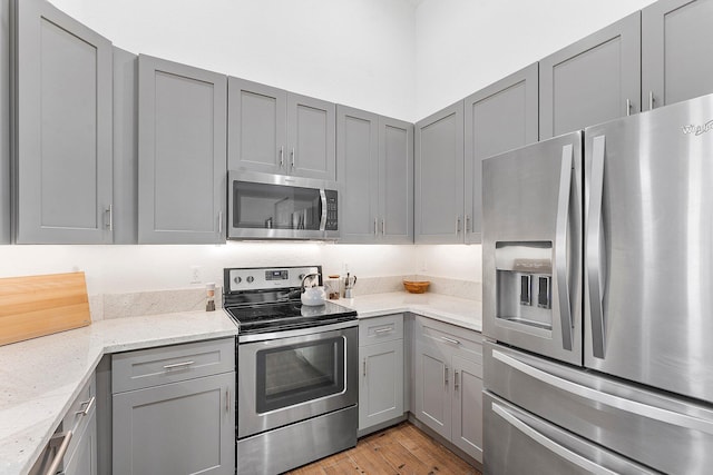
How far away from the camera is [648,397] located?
114cm

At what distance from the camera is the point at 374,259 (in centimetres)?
316

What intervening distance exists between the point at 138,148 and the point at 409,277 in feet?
7.93

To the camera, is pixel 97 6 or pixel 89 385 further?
pixel 97 6

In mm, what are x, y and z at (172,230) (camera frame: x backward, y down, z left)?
(-2010, -40, 1091)

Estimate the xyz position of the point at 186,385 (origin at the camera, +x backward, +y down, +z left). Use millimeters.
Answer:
(-1737, 758, 869)

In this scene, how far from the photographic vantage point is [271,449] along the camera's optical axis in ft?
6.48

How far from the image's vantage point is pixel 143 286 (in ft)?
7.25

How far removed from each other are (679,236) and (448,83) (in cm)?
243

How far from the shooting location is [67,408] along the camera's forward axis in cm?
103

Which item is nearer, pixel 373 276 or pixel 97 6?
pixel 97 6

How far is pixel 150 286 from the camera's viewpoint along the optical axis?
7.32 feet

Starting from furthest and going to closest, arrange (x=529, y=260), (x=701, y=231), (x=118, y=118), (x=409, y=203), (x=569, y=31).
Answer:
(x=409, y=203)
(x=569, y=31)
(x=118, y=118)
(x=529, y=260)
(x=701, y=231)

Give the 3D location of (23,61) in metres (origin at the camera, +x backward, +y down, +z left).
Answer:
(-1.36, -0.71, 1.33)

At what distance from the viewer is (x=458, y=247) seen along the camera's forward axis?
2963 millimetres

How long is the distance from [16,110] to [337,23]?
2.47 meters

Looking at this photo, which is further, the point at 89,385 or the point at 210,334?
the point at 210,334

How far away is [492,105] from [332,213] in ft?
4.29

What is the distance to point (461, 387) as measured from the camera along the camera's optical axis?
6.85 ft

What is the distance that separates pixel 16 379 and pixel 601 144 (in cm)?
224

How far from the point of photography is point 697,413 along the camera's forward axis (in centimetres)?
104

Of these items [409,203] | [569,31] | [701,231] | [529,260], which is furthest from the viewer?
[409,203]

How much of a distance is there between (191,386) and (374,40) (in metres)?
3.17
